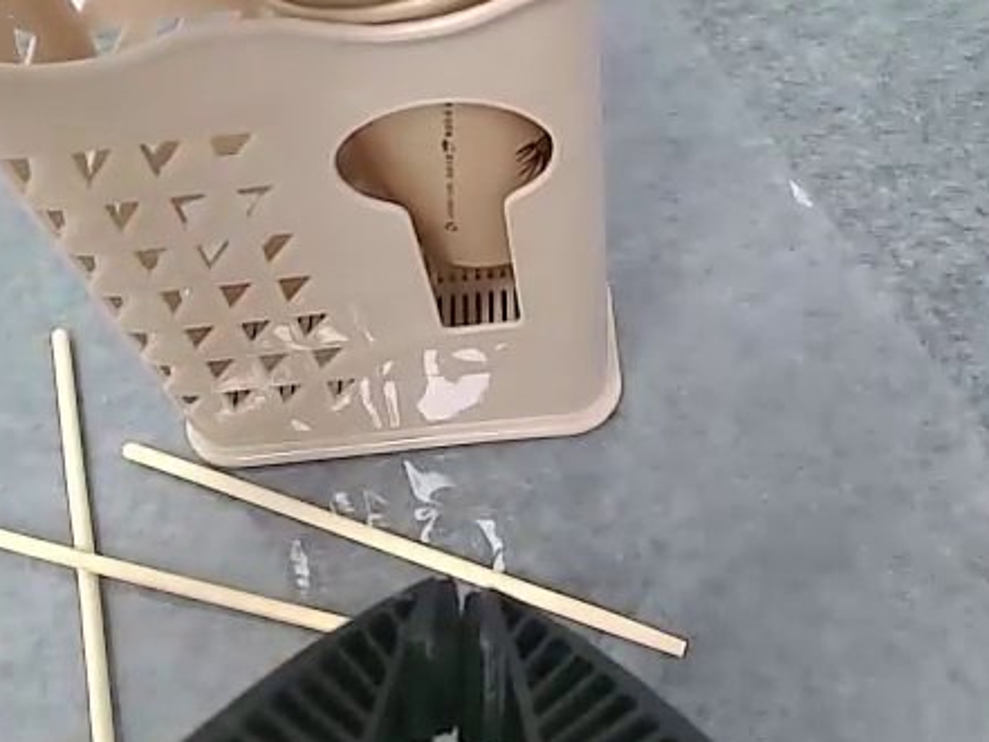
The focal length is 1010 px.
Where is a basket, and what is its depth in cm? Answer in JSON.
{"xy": [339, 362], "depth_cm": 28.8}
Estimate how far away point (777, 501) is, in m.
0.31
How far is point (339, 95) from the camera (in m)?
0.21
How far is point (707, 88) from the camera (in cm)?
41.3
